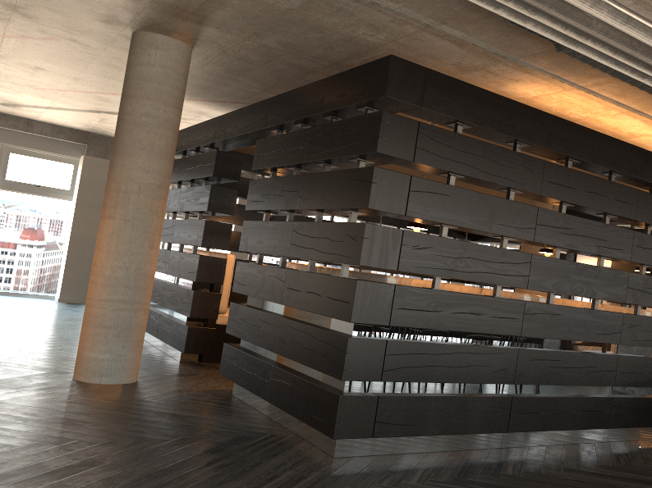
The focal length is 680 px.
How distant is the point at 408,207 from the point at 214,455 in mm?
2011

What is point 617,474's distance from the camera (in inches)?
186

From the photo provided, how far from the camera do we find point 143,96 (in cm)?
668

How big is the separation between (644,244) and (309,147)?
10.2ft

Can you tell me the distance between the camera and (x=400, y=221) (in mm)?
11444

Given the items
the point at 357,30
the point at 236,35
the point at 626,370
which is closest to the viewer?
the point at 357,30

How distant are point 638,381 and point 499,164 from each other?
102 inches

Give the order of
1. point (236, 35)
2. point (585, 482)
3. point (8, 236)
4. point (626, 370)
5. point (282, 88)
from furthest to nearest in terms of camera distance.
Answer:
point (8, 236) → point (282, 88) → point (236, 35) → point (626, 370) → point (585, 482)

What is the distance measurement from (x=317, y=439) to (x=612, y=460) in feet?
7.74

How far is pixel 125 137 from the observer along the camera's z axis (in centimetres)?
669

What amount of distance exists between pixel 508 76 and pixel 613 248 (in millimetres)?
1779

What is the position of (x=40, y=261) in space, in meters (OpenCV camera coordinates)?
(-4.96, 0.33, 14.28)

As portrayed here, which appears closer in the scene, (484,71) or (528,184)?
(528,184)

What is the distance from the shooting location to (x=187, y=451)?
4.64 m

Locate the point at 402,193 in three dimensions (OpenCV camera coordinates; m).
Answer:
(0.53, -0.35, 4.78)

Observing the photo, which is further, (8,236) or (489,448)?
(8,236)

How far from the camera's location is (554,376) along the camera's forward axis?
544 cm

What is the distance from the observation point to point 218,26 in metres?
6.11

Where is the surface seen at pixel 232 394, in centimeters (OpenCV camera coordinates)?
(-79, 136, 659)

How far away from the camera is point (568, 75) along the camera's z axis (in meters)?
5.36

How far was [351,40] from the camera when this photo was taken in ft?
18.7

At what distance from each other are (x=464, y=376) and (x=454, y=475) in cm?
83

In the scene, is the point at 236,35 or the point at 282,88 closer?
the point at 236,35
